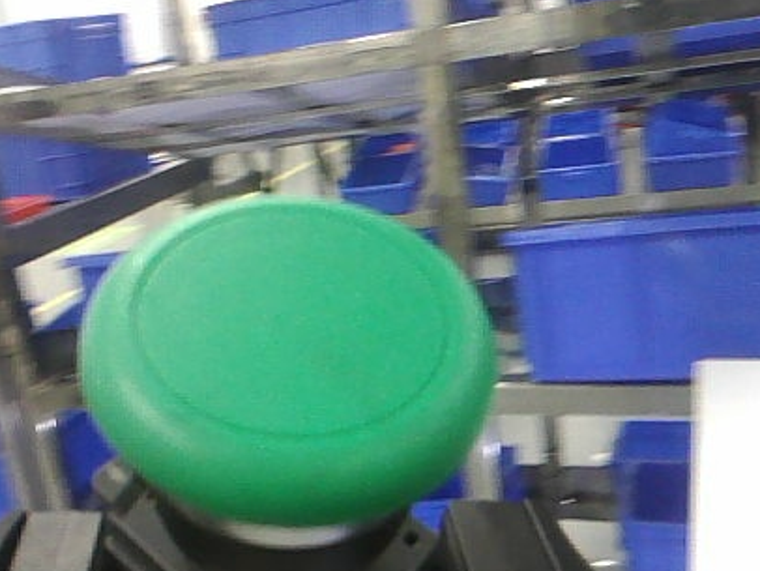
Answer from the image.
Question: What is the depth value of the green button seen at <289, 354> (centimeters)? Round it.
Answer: 10 cm, roughly.

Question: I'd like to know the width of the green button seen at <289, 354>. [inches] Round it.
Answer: Best guess: 2 in.

